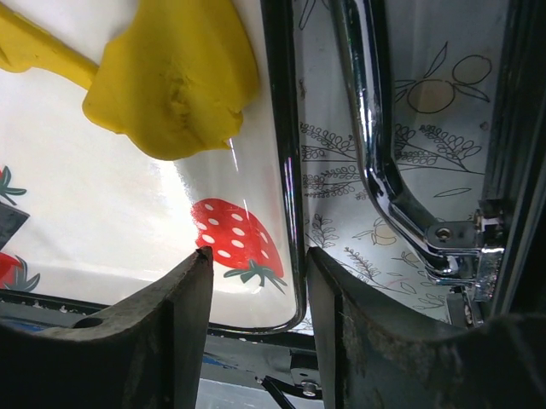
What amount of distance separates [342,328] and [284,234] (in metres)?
0.071

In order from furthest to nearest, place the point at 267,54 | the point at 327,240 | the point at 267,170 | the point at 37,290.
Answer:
the point at 37,290 > the point at 327,240 > the point at 267,170 > the point at 267,54

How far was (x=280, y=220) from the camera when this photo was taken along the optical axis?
14.5cm

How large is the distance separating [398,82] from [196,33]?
0.053 meters

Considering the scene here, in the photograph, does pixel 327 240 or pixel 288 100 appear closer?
pixel 288 100

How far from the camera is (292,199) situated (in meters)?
0.133

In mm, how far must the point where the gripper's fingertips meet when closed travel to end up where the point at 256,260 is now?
24

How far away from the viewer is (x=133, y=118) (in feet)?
0.316

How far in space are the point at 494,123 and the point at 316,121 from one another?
1.89 inches

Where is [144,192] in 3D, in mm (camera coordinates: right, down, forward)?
(-53, -5, 150)

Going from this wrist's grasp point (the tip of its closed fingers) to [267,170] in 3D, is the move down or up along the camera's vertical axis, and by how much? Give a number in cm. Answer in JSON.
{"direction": "up", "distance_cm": 3.2}

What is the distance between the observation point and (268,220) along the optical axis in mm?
147

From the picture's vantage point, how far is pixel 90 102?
9.8 centimetres

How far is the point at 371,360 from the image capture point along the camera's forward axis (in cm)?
6.0

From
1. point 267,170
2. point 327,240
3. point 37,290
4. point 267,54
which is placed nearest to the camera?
point 267,54

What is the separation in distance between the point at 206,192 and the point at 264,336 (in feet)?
0.490

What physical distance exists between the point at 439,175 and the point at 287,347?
0.184m

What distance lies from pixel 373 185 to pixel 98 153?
0.099 meters

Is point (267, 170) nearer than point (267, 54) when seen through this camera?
No

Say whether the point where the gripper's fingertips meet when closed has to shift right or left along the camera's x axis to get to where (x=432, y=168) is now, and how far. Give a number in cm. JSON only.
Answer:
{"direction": "right", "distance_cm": 5.6}

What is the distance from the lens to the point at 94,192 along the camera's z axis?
0.156 metres

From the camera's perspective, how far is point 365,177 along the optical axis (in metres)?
0.112

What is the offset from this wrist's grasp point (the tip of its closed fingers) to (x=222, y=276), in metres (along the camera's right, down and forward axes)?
(-0.021, 0.018, 0.042)

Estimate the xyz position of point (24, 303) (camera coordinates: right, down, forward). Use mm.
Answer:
(-212, 85, 303)

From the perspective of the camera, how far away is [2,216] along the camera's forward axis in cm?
18.4

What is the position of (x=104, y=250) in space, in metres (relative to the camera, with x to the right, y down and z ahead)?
(-0.092, 0.025, 0.197)
